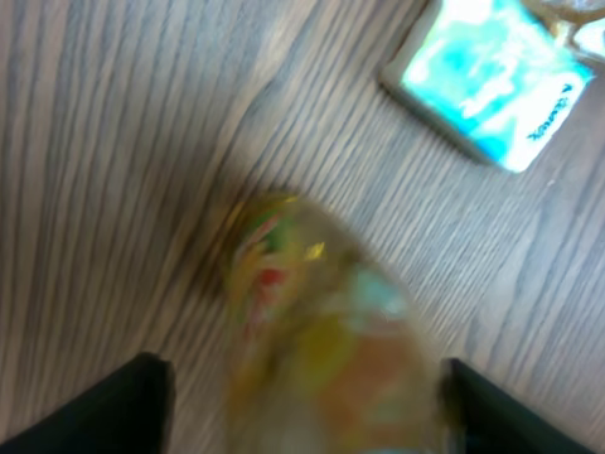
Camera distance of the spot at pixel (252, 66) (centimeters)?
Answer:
17.2 centimeters.
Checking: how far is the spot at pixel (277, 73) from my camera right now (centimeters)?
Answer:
17.5 centimeters.
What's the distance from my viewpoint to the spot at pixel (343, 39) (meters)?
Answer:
0.175 meters.
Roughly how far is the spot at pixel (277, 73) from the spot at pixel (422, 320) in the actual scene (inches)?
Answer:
5.8 inches.
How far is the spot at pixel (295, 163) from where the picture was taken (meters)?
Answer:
0.187 meters.
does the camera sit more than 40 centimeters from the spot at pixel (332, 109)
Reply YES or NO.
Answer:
NO.
